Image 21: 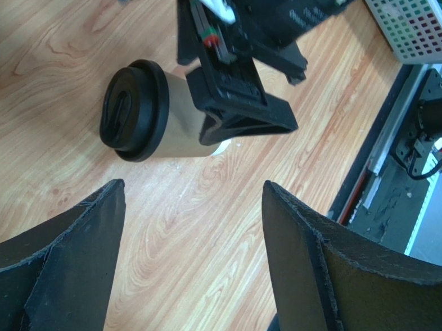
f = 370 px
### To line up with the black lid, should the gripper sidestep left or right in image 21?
left

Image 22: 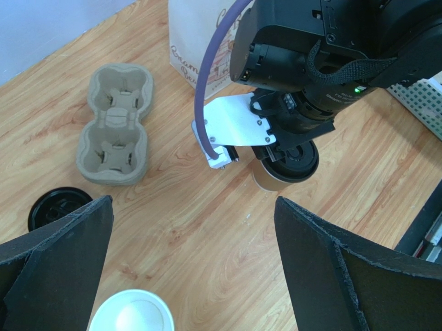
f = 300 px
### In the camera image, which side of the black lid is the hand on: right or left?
right

